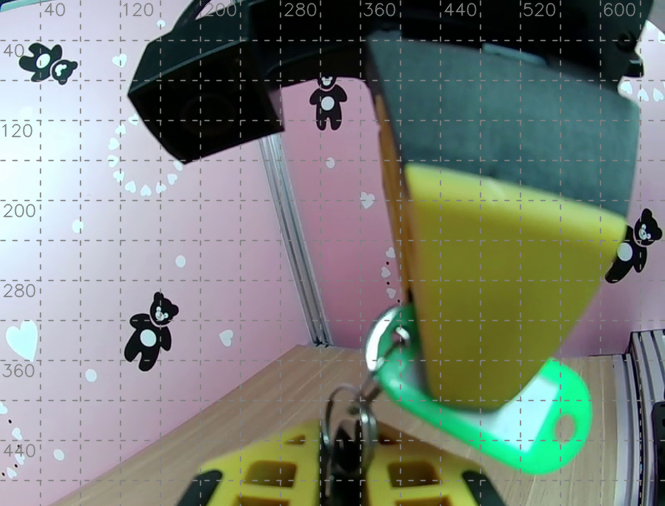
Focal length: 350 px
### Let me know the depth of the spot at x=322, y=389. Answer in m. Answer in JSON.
{"result_m": 0.608}

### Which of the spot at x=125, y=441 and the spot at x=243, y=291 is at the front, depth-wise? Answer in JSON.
{"result": "spot at x=125, y=441"}

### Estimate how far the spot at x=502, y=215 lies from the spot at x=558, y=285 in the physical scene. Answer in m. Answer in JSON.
{"result_m": 0.013}

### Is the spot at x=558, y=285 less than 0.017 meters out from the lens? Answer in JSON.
{"result": false}

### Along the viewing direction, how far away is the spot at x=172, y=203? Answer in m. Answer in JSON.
{"result_m": 0.618}

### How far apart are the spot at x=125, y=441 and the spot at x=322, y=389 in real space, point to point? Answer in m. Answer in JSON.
{"result_m": 0.397}

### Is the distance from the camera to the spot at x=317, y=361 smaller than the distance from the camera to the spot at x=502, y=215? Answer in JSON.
{"result": false}

